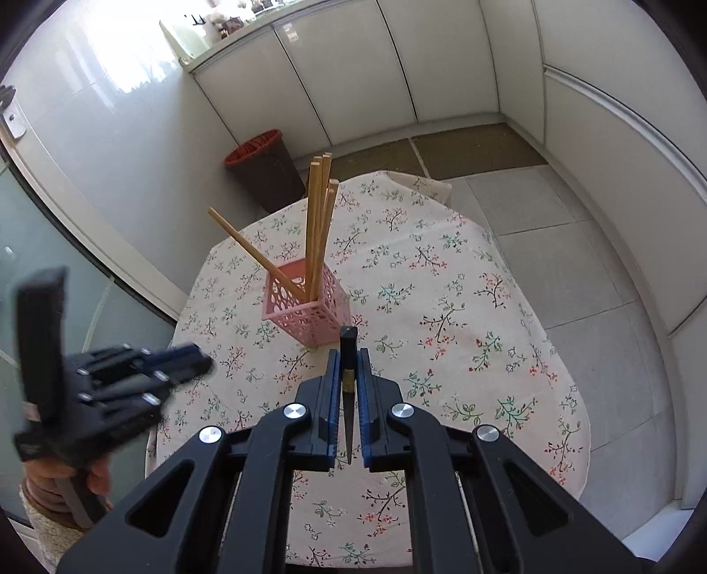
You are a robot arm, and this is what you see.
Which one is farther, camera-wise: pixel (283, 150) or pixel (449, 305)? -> Pixel (283, 150)
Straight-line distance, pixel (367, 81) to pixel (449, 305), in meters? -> ~1.013 meters
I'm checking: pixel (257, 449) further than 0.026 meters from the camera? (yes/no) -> Yes
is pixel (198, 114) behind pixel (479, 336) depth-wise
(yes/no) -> Yes
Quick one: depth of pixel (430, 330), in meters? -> ~0.324 meters
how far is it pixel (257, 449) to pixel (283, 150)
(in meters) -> ~1.091 meters
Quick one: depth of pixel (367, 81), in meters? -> ~0.857 meters
